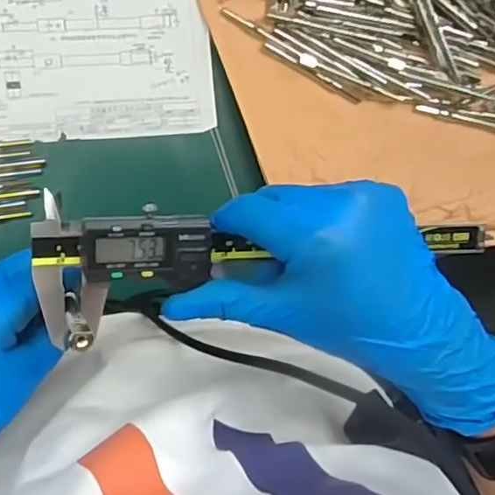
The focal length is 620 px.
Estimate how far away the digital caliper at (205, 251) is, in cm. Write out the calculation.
Endpoints: (44, 216), (484, 251)
True size ~ 21.1 cm
Size in the image = sqrt((484 - 44)**2 + (251 - 216)**2) = 441 px
Distance from the camera = focal length * true size / size in the image = 620 * 21.1 / 441 = 29.7 cm
